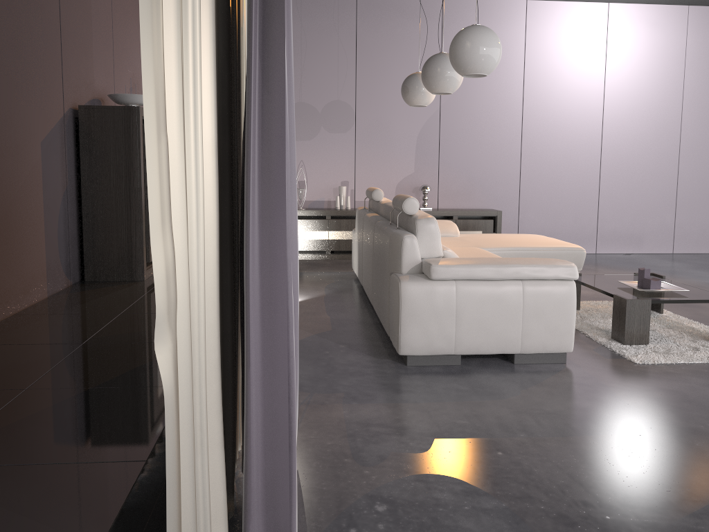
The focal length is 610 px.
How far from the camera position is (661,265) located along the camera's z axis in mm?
6676

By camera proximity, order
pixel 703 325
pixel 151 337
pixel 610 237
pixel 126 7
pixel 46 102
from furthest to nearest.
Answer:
pixel 610 237
pixel 126 7
pixel 703 325
pixel 46 102
pixel 151 337

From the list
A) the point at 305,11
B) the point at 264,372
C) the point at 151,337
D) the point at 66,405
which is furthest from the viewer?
the point at 305,11

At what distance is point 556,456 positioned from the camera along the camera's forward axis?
2.17 metres

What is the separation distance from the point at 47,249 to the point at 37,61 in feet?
3.25

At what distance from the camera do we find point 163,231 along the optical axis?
1.02m

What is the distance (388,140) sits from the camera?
23.7ft

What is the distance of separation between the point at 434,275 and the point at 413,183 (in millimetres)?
4289

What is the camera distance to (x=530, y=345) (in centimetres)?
317

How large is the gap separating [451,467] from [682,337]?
2356 mm

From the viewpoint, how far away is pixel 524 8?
719cm

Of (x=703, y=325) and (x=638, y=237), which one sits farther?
(x=638, y=237)

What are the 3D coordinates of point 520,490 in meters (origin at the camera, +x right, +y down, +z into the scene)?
(0.52, 0.80, 1.94)

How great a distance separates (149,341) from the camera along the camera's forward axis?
2502 mm

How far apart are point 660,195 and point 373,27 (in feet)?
13.4

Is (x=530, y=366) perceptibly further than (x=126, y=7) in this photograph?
No

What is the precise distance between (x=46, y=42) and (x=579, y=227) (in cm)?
618

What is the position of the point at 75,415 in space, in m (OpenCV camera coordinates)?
(-0.79, 0.51, 1.74)

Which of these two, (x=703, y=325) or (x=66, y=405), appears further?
(x=703, y=325)

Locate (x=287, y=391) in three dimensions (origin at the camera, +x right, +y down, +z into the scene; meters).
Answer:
(-0.17, 0.39, 1.54)

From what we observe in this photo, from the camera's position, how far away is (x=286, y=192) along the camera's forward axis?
1.57 metres

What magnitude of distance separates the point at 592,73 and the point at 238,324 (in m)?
6.59

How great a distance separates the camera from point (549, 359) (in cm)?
322
